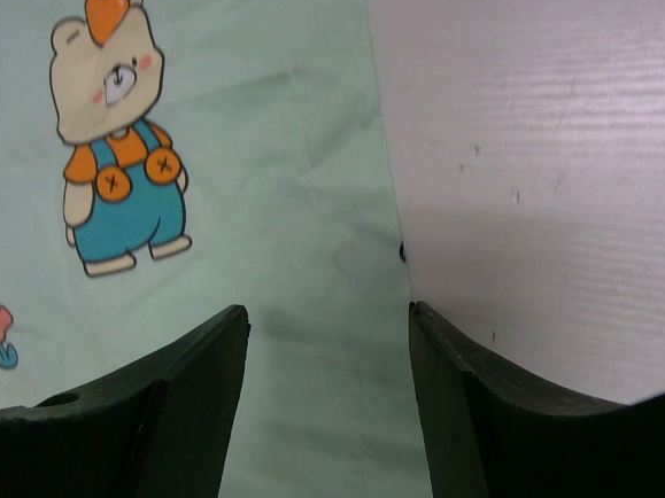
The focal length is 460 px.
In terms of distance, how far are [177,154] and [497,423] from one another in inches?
6.37

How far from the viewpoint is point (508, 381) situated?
0.265ft

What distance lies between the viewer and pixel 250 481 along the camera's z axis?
0.622 ft

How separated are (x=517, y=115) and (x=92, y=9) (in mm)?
179

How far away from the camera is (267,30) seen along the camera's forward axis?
16.2cm

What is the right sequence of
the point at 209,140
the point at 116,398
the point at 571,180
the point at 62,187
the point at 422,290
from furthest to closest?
1. the point at 62,187
2. the point at 209,140
3. the point at 422,290
4. the point at 571,180
5. the point at 116,398

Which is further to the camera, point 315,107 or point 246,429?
point 246,429

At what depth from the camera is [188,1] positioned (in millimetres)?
174

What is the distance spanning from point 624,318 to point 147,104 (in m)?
0.188

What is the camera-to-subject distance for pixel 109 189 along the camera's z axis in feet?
0.662

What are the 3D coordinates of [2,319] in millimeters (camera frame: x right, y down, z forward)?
(-177, 38, 245)

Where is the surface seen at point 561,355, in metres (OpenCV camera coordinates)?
(0.069, 0.032, 0.135)

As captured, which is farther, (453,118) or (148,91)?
(148,91)

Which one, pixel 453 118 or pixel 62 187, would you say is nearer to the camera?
pixel 453 118

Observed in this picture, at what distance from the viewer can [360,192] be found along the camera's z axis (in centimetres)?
15.4

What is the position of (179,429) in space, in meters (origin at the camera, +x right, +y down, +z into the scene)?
(-0.030, 0.035, 0.088)

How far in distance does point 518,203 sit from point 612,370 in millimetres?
56

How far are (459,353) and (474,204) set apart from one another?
2.33 inches

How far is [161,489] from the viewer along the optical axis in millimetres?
80

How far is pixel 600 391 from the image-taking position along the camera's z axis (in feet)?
0.432

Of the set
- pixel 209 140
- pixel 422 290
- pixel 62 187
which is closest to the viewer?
pixel 422 290

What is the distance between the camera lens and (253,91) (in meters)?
0.167

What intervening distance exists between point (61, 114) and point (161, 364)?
0.555 ft
